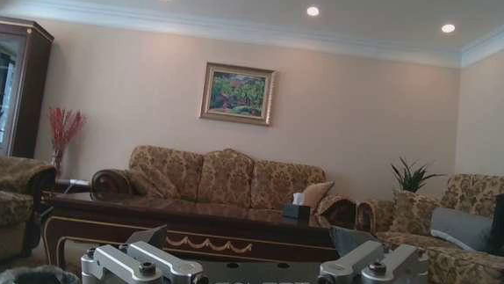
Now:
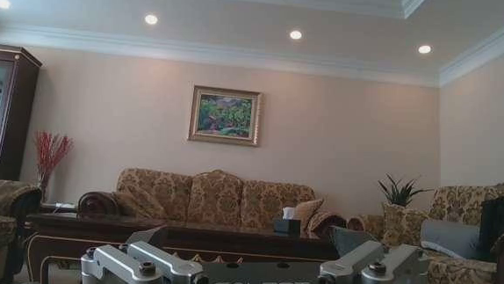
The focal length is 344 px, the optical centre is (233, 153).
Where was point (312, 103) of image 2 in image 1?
[327, 82]
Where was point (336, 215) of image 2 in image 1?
[347, 199]
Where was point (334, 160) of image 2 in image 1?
[346, 141]
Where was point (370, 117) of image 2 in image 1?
[386, 98]
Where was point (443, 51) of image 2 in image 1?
[468, 30]
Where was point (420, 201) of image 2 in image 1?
[432, 187]
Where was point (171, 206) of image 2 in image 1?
[182, 183]
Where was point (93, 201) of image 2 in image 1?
[106, 179]
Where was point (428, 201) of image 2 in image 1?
[441, 188]
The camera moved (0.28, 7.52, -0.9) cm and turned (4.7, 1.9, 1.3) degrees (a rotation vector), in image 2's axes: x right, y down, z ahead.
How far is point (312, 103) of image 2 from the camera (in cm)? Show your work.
In image 1: (327, 82)
Lens distortion: small
With the camera's turn undone = (327, 82) rotated by (-4.7, -1.9, -1.3) degrees = (312, 110)
Shift in y = 110 - 103 = 7 px, too small to triangulate
Depth ≈ 394.2 cm
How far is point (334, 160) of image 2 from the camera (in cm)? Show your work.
In image 1: (346, 141)
Lens distortion: small
With the camera's turn undone = (346, 141) rotated by (-4.7, -1.9, -1.3) degrees = (334, 167)
Shift in y = 167 - 160 = 7 px, too small to triangulate
Depth ≈ 384.1 cm
